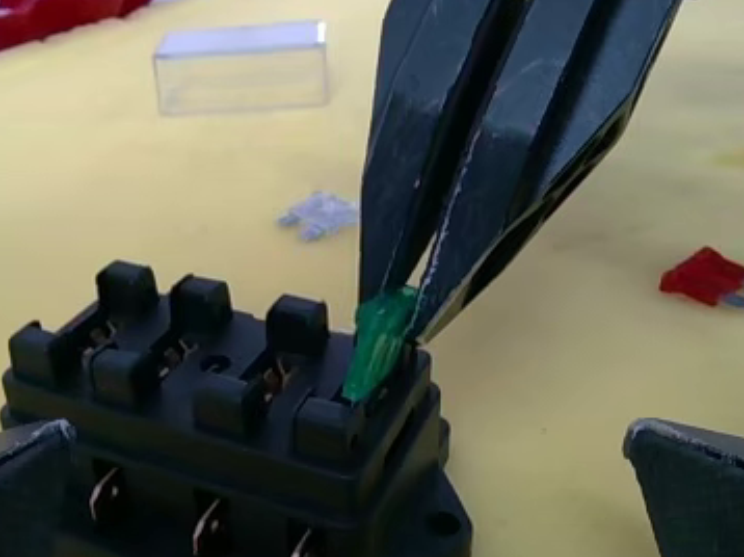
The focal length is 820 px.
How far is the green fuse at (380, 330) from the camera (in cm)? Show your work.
Real span ≈ 1.6 cm
Opposite edges: (363, 401), (390, 292)
Span in the image = √((390 − 363)² + (401 − 292)²) = 112 px
Distance from the camera = focal length × real span ÷ span in the image = 820 × 1.6 ÷ 112 = 11.7 cm
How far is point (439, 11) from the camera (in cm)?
11.6
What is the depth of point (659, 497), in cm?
9.5
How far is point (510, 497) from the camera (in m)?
0.138
